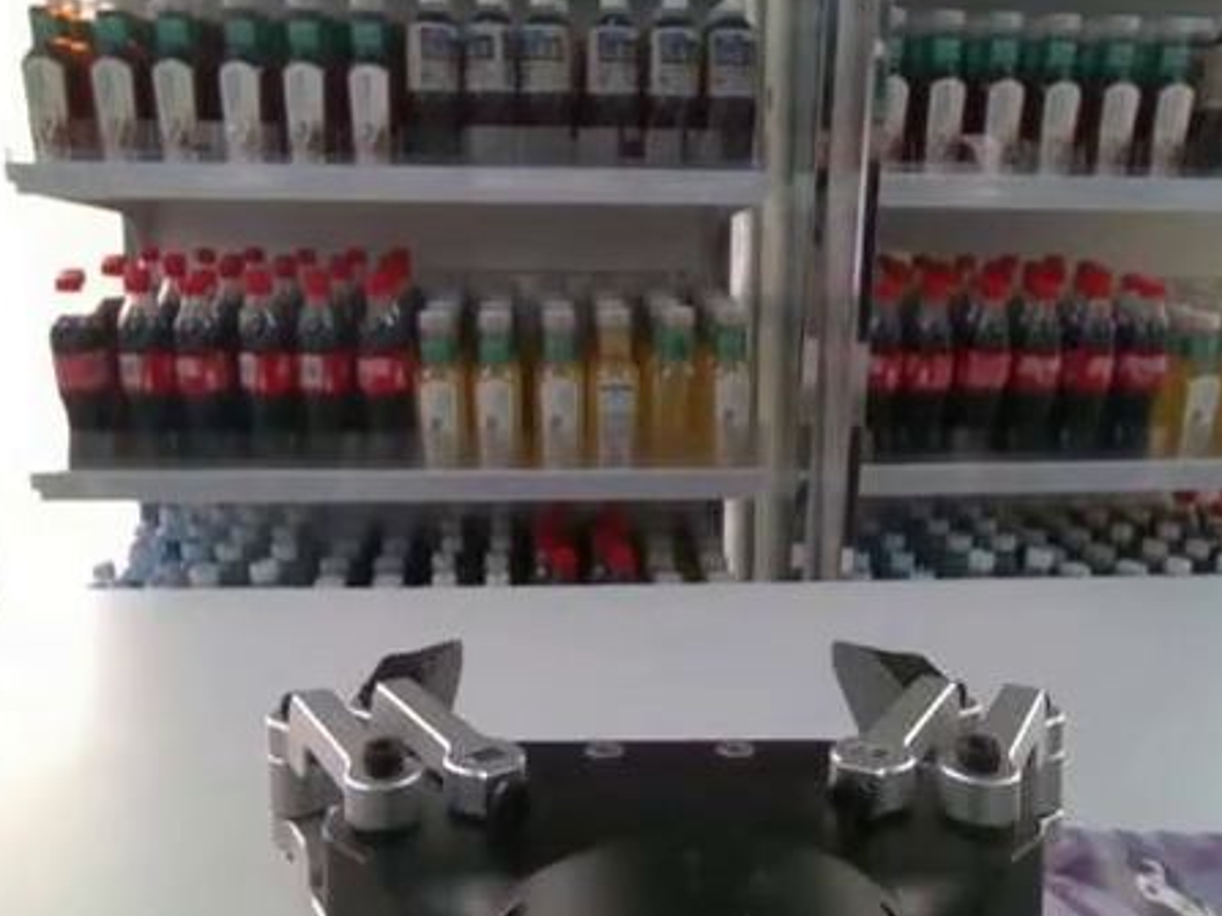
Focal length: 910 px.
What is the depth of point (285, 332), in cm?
107.6
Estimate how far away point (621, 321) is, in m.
1.106
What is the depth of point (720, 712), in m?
0.447
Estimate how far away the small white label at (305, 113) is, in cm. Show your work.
True size ≈ 10.8 cm
Opposite edges: (302, 63), (308, 161)
Size in pixels = √((308 - 302)² + (161 - 63)²) = 98 px
Depth = focal length × true size / size in pixels = 910 × 10.8 / 98 = 100.3 cm
